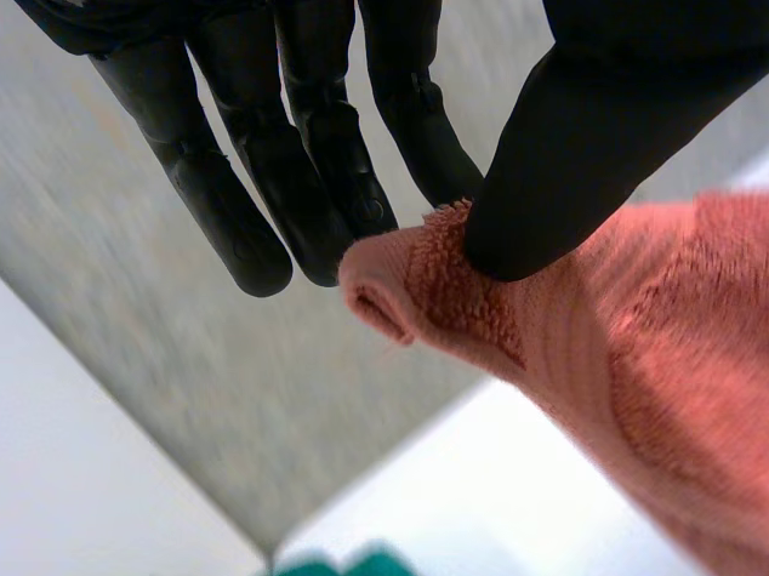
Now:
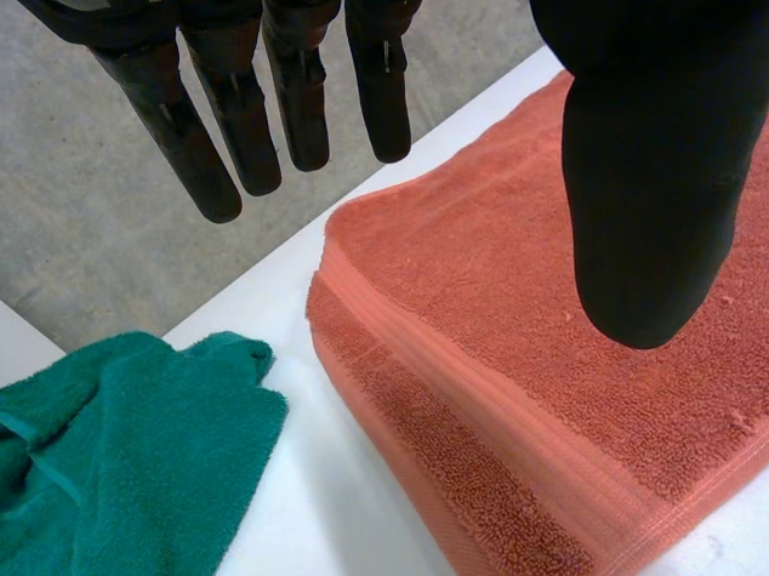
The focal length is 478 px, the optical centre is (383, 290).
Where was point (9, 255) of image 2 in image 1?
[205, 450]
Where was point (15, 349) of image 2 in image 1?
[207, 538]
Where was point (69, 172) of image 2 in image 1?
[255, 383]
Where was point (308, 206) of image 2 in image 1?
[444, 399]
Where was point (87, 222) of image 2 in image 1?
[264, 421]
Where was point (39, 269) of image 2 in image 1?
[225, 461]
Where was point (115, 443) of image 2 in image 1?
out of view
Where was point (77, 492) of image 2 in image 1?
out of view
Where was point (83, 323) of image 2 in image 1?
[253, 504]
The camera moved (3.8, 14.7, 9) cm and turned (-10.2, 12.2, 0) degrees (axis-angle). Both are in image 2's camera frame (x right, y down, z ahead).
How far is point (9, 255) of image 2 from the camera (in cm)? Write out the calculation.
Same point in image 1: (205, 450)
Lens distortion: small
Corrected for the turn = (205, 450) rotated by (10.2, -12.2, 0) degrees = (89, 372)
Shift in y = 372 - 255 = 117 px
Pixels from centre = 372 - 290 = 82 px
Depth = (focal length × move down - pixels from centre × move ahead) / shift = (478 × 14.7 - 82 × 9) / 117 = (7026.6 - 738) / 117 = 6288.6 / 117 = 53.7 cm
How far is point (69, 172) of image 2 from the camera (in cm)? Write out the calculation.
Same point in image 1: (255, 383)
Lens distortion: small
Corrected for the turn = (255, 383) rotated by (10.2, -12.2, 0) degrees = (141, 301)
Shift in y = 301 - 172 = 129 px
Pixels from centre = 301 - 290 = 11 px
Depth = (focal length × move down - pixels from centre × move ahead) / shift = (478 × 14.7 - 11 × 9) / 129 = (7026.6 - 99) / 129 = 6927.6 / 129 = 53.7 cm
